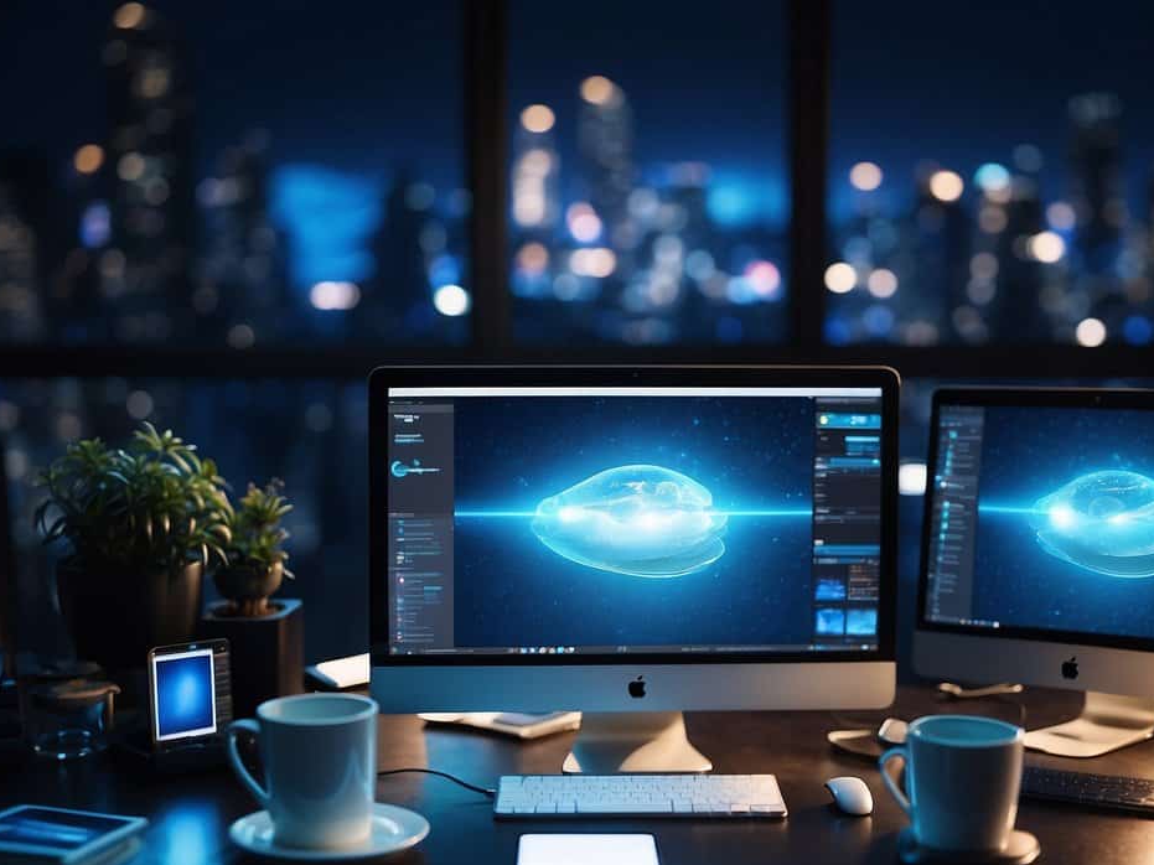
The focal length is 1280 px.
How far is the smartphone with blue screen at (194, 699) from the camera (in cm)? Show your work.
Opposite edges: (192, 642), (192, 745)
Physical size ≈ 13.2 cm
Apparent size = 745 − 642 = 103 px
Distance from the camera = focal length × physical size ÷ apparent size = 1280 × 13.2 ÷ 103 = 164.0 cm
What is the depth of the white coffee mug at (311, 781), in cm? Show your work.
Opposite edges: (302, 693), (302, 849)
Physical size ≈ 15.9 cm
Apparent size = 849 − 693 = 156 px
Distance from the camera = focal length × physical size ÷ apparent size = 1280 × 15.9 ÷ 156 = 130.5 cm
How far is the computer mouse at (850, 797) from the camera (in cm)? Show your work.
Opposite edges: (830, 795), (872, 795)
Physical size ≈ 4.8 cm
Apparent size = 872 − 830 = 42 px
Distance from the camera = focal length × physical size ÷ apparent size = 1280 × 4.8 ÷ 42 = 146.3 cm
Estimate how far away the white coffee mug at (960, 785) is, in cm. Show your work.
Opposite edges: (879, 773), (1022, 773)
Physical size ≈ 14.4 cm
Apparent size = 1022 − 879 = 143 px
Distance from the camera = focal length × physical size ÷ apparent size = 1280 × 14.4 ÷ 143 = 128.9 cm
